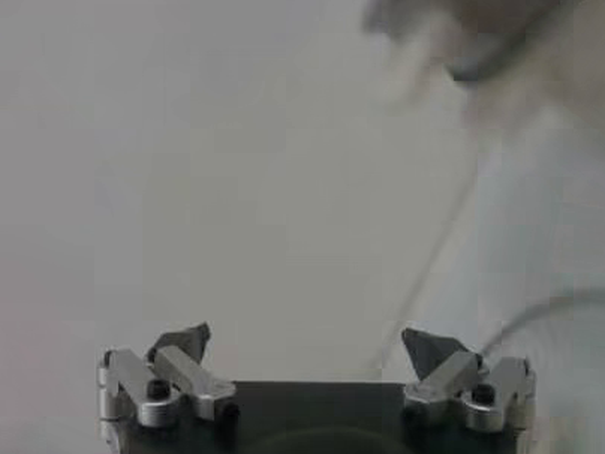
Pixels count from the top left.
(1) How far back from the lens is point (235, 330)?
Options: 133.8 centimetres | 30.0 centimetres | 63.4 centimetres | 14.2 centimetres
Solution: 63.4 centimetres
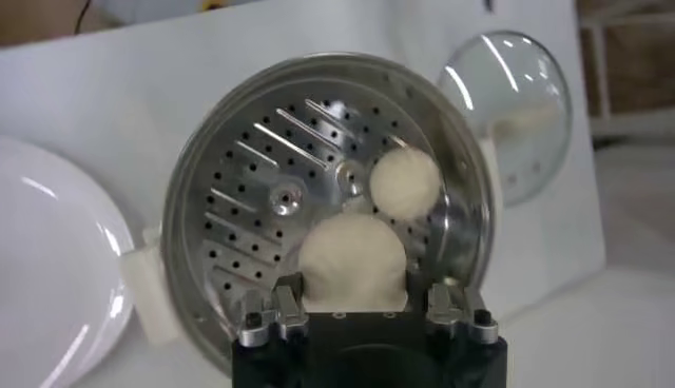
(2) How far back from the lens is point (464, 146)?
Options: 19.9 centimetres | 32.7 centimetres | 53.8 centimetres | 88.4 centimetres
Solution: 32.7 centimetres
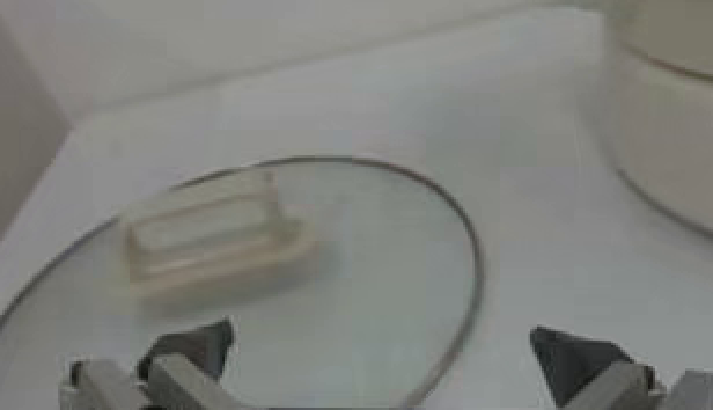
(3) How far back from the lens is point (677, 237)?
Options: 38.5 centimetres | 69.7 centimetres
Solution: 38.5 centimetres
